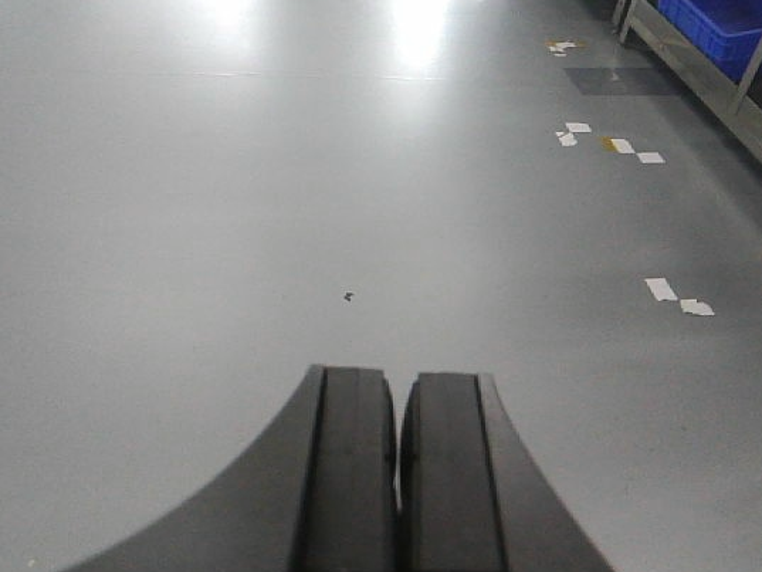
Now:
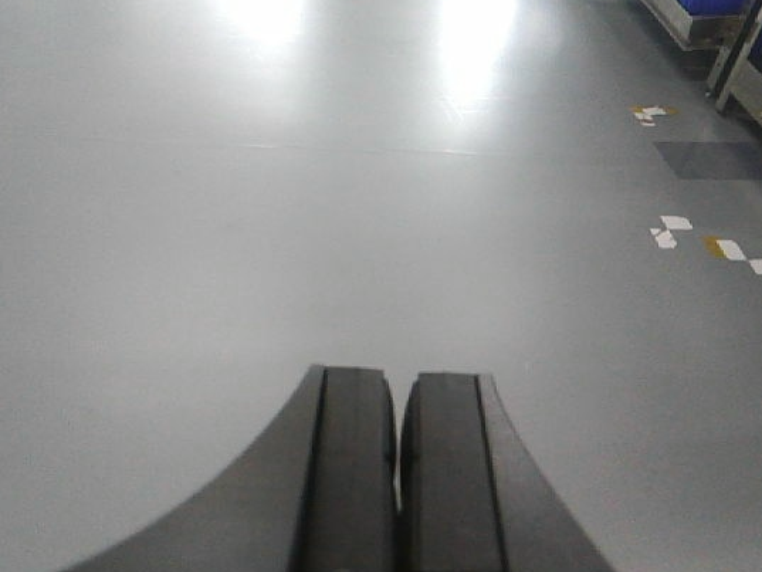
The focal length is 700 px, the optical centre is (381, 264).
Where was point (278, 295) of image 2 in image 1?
[232, 310]
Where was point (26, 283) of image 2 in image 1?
out of view
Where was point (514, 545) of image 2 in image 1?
on the gripper
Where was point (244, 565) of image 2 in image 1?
on the gripper
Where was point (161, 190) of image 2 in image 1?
[104, 208]
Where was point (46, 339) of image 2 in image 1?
out of view
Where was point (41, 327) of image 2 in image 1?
out of view
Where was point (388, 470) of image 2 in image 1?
on the gripper
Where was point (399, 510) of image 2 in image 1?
on the gripper
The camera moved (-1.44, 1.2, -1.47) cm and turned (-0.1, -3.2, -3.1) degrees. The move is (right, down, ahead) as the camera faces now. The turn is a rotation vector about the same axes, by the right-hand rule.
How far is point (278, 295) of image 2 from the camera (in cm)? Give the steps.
In image 1: (232, 310)
Lens distortion: small
With the camera's turn undone = (232, 310) rotated by (0.1, 3.2, 3.1) degrees = (270, 301)
Shift in x = 270 - 278 = -8 px, too small to triangulate
Depth by eye ≈ 146.4 cm
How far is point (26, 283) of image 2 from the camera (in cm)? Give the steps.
In image 1: out of view, so can't triangulate
Depth by eye ≈ 140.4 cm
